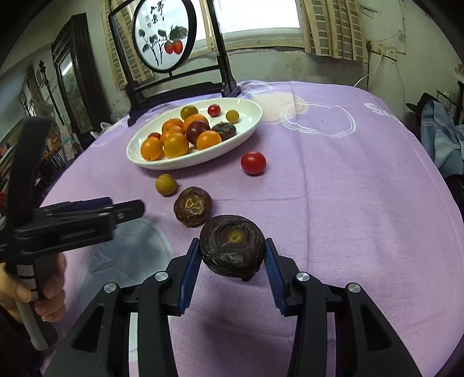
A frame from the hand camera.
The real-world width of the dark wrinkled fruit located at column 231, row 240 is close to 4.3cm.
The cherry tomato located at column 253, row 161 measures 3.0cm across.
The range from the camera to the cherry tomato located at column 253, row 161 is 20.8cm.
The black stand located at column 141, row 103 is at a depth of 50.5cm.
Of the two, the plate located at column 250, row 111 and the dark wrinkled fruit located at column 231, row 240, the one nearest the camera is the dark wrinkled fruit.
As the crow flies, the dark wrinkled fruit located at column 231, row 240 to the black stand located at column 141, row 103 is 62.3cm.
